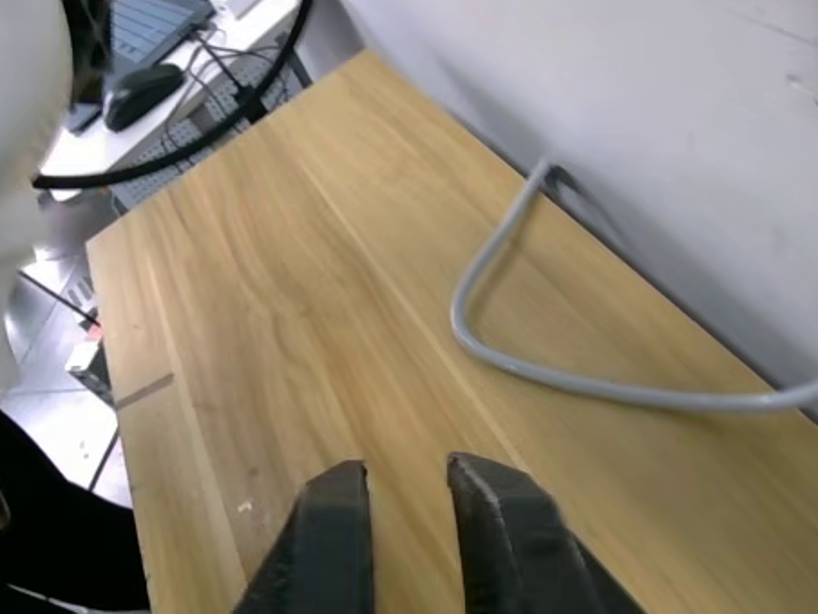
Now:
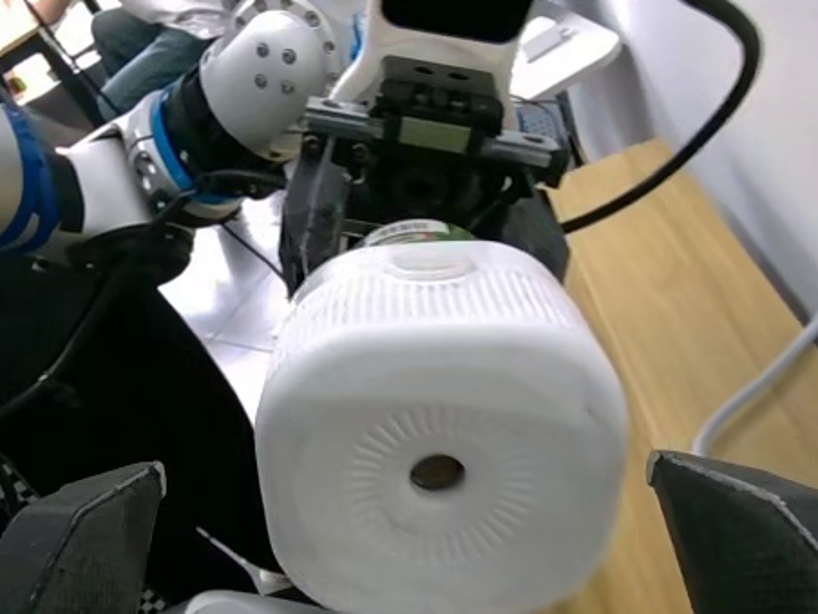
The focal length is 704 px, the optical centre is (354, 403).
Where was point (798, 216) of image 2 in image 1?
[501, 81]
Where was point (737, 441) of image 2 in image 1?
[491, 298]
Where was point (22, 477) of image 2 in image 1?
out of view
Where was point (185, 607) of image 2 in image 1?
out of view
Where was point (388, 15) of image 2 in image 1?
out of view
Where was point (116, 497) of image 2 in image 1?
on the gripper
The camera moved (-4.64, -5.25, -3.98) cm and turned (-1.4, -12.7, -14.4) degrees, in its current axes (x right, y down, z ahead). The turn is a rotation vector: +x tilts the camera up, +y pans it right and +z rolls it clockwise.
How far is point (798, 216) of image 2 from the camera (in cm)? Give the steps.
Match in image 1: (501, 81)
Lens distortion: small
Without the rotation = (501, 81) rotated by (1.4, 12.7, 14.4) degrees = (765, 102)
Parallax in y = 102 − 216 = -114 px
Pixels from centre = 102 − 403 = -301 px
Depth = (focal length × move down − pixels from centre × move ahead) / parallax = (704 × (-5.25) − (-301) × (-3.98)) / (-114) = (-3696 − 1197.98) / (-114) = -4893.98 / (-114) = 42.9 cm
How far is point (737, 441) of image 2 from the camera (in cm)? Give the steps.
Match in image 1: (491, 298)
Lens distortion: small
Without the rotation = (491, 298) rotated by (1.4, 12.7, 14.4) degrees = (689, 333)
Parallax in y = 333 − 441 = -108 px
Pixels from centre = 333 − 403 = -70 px
Depth = (focal length × move down − pixels from centre × move ahead) / parallax = (704 × (-5.25) − (-70) × (-3.98)) / (-108) = (-3696 − 278.6) / (-108) = -3974.6 / (-108) = 36.8 cm
